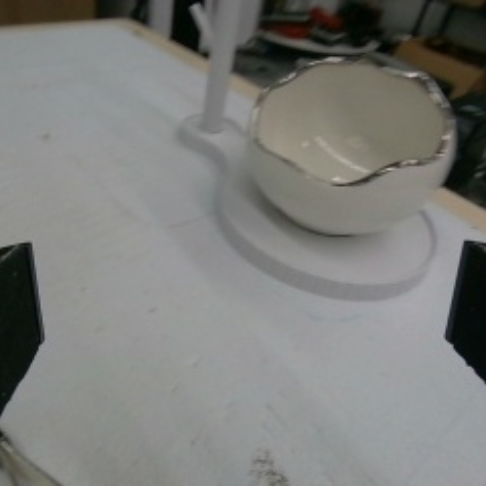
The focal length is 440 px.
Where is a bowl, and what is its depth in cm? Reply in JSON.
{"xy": [345, 150], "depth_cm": 34.3}
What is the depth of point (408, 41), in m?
2.363
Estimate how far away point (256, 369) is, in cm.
23.7
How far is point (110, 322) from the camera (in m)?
0.249
